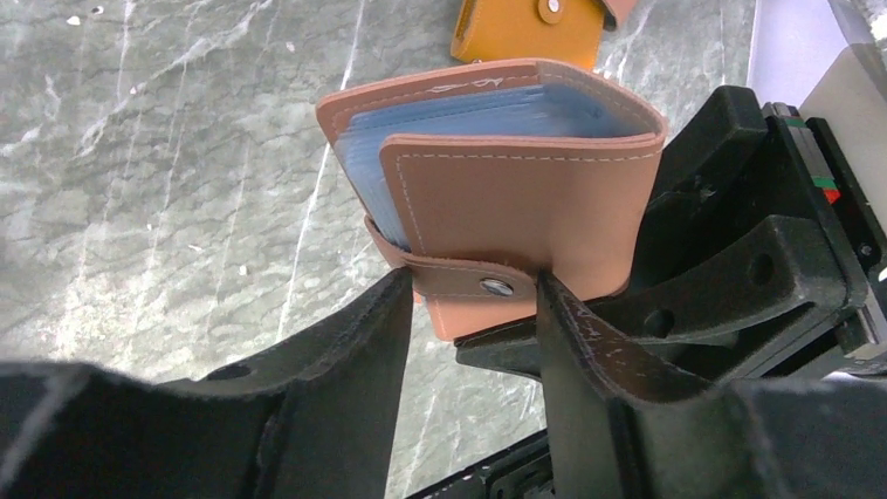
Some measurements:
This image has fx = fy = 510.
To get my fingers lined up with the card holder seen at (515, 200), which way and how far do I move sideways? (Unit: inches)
right by 0.4

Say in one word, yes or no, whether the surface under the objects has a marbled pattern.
Yes

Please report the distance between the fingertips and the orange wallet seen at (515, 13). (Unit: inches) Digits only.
9.2

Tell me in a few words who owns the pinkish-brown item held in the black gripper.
Can't tell from the photo

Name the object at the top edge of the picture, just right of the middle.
A mustard-yellow wallet or card holder

